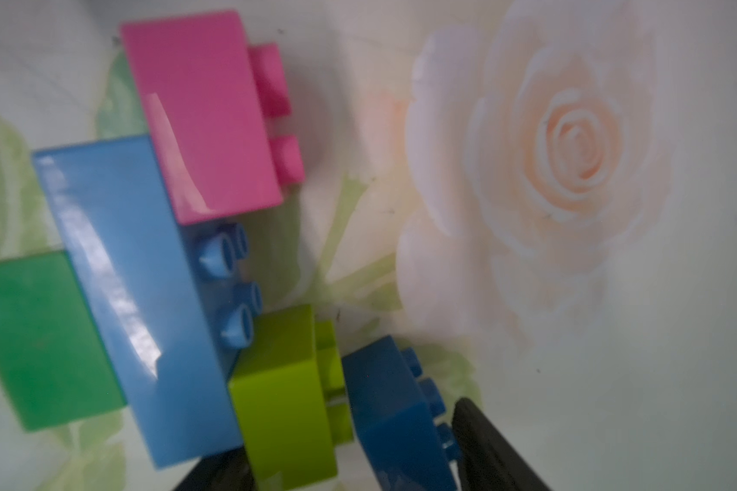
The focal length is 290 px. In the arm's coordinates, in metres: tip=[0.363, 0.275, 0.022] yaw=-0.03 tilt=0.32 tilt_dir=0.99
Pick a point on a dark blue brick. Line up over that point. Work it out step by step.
Dark blue brick: pixel (397, 417)
Spot straight below the gripper: (361, 409)
Offset right in the picture ~ 0.006 m
Offset up in the picture ~ 0.015 m, ignoring height (the point only appears below the landing spot because of the viewpoint)
Picture right, in the arm's axes = (cos(yaw), sin(yaw)) = (cos(-0.03), sin(-0.03)) = (1.000, -0.030)
Picture up, in the arm's axes = (-sin(yaw), cos(yaw)) = (0.030, 1.000)
Move = offset right * picture right + offset up * picture up = 0.006 * (1.000, -0.030) + 0.015 * (0.030, 1.000) = (0.006, 0.015) m
Target = tip + move = (0.363, 0.275) + (0.006, 0.015) = (0.369, 0.290) m
Distance to move = sqrt(0.006**2 + 0.015**2) = 0.016 m
Already lined up (within 0.02 m)? 0.016 < 0.02, so yes
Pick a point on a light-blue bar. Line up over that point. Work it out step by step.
Light-blue bar: pixel (132, 287)
Spot straight below the gripper: (361, 409)
Offset right in the picture ~ -0.051 m
Offset up in the picture ~ 0.047 m
Picture right, in the arm's axes = (cos(yaw), sin(yaw)) = (cos(-0.03), sin(-0.03)) = (1.000, -0.030)
Picture up, in the arm's axes = (-sin(yaw), cos(yaw)) = (0.030, 1.000)
Move = offset right * picture right + offset up * picture up = -0.051 * (1.000, -0.030) + 0.047 * (0.030, 1.000) = (-0.050, 0.049) m
Target = tip + move = (0.363, 0.275) + (-0.050, 0.049) = (0.313, 0.324) m
Distance to move = sqrt((-0.050)**2 + 0.049**2) = 0.070 m
Already lined up (within 0.02 m)? 0.070 >= 0.02, so no
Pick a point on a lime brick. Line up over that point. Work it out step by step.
Lime brick: pixel (285, 395)
Spot straight below the gripper: (361, 409)
Offset right in the picture ~ -0.021 m
Offset up in the picture ~ 0.024 m
Picture right, in the arm's axes = (cos(yaw), sin(yaw)) = (cos(-0.03), sin(-0.03)) = (1.000, -0.030)
Picture up, in the arm's axes = (-sin(yaw), cos(yaw)) = (0.030, 1.000)
Move = offset right * picture right + offset up * picture up = -0.021 * (1.000, -0.030) + 0.024 * (0.030, 1.000) = (-0.020, 0.025) m
Target = tip + move = (0.363, 0.275) + (-0.020, 0.025) = (0.343, 0.300) m
Distance to move = sqrt((-0.020)**2 + 0.025**2) = 0.032 m
Already lined up (within 0.02 m)? 0.032 >= 0.02, so no
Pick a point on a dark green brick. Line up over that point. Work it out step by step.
Dark green brick: pixel (35, 337)
Spot straight below the gripper: (361, 409)
Offset right in the picture ~ -0.075 m
Offset up in the picture ~ 0.036 m
Picture right, in the arm's axes = (cos(yaw), sin(yaw)) = (cos(-0.03), sin(-0.03)) = (1.000, -0.030)
Picture up, in the arm's axes = (-sin(yaw), cos(yaw)) = (0.030, 1.000)
Move = offset right * picture right + offset up * picture up = -0.075 * (1.000, -0.030) + 0.036 * (0.030, 1.000) = (-0.074, 0.038) m
Target = tip + move = (0.363, 0.275) + (-0.074, 0.038) = (0.289, 0.313) m
Distance to move = sqrt((-0.074)**2 + 0.038**2) = 0.083 m
Already lined up (within 0.02 m)? 0.083 >= 0.02, so no
